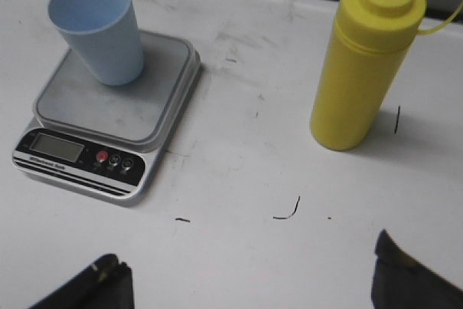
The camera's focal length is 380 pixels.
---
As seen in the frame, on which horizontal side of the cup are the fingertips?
right
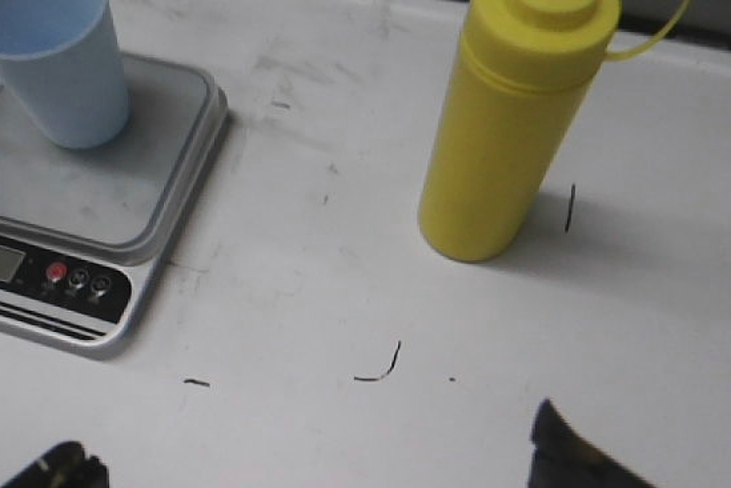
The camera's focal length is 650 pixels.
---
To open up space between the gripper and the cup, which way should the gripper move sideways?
right
